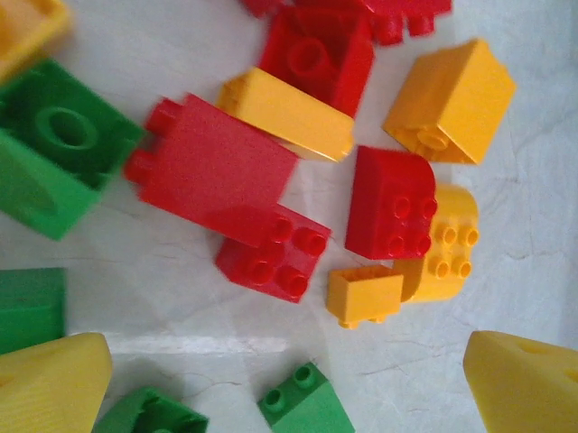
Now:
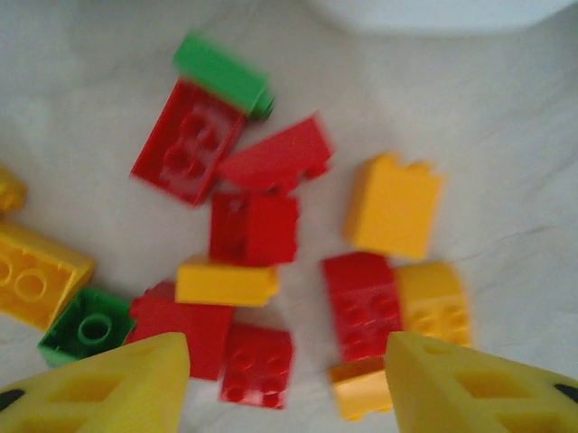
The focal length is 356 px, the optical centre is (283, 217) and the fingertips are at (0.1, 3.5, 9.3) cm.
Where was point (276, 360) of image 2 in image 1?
[318, 238]
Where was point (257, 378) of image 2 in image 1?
[290, 256]
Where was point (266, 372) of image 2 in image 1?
[304, 250]
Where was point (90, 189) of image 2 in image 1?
out of view
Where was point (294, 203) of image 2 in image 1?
[370, 63]
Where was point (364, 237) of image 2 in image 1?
[446, 118]
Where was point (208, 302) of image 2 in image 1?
[278, 137]
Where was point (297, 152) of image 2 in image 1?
out of view
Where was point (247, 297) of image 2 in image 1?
[324, 146]
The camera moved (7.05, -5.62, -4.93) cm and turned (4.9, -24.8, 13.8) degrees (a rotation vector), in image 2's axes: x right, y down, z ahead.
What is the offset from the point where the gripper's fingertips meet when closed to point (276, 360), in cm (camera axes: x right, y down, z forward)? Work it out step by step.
Same point in image 1: (318, 238)
Lens distortion: small
With the camera's turn undone = (318, 238) rotated by (-4.9, 24.8, -13.8) degrees = (501, 243)
Disparity in x = 501 - 276 = 225 px
Pixels from centre = 501 - 283 = 218 px
Depth = (focal length * move right - pixels from centre * move ahead) / disparity = (356 * 7.05 - 218 * (-4.93)) / 225 = (2509.8 - (-1074.74)) / 225 = 3584.54 / 225 = 15.9 cm
Right of the camera = (x - centre x) * depth / focal length = (276 - 283) * 15.9 / 356 = -0.3 cm
Down from the camera = (y - centre y) * depth / focal length = (360 - 217) * 15.9 / 356 = 6.4 cm
Offset = (right, down, depth) - fingertips = (-0.3, 6.4, 15.9) - (0.1, 3.5, 9.3) = (-0.4, 2.9, 6.6) cm
Would closing now pinch that exact spot? no
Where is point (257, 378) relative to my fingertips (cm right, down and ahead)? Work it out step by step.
Same point in image 1: (290, 256)
Lens distortion: small
With the camera's turn undone = (290, 256) rotated by (-4.9, 24.8, -13.8) degrees = (471, 270)
Disparity in x = 471 - 257 = 214 px
Pixels from centre = 471 - 283 = 188 px
Depth = (focal length * move right - pixels from centre * move ahead) / disparity = (356 * 7.05 - 188 * (-4.93)) / 214 = (2509.8 - (-926.84)) / 214 = 3436.64 / 214 = 16.1 cm
Right of the camera = (x - centre x) * depth / focal length = (257 - 283) * 16.1 / 356 = -1.2 cm
Down from the camera = (y - centre y) * depth / focal length = (378 - 217) * 16.1 / 356 = 7.3 cm
Offset = (right, down, depth) - fingertips = (-1.2, 7.3, 16.1) - (0.1, 3.5, 9.3) = (-1.3, 3.8, 6.8) cm
Would closing now pinch that exact spot? no
